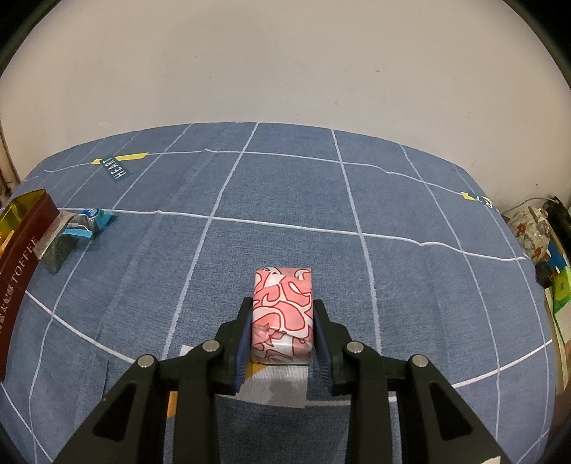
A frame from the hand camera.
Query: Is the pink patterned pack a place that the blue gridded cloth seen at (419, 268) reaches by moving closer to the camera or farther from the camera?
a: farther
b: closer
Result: b
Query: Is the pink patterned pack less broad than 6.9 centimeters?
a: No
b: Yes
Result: b
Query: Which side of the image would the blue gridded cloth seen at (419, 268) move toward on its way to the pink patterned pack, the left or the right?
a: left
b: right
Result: a
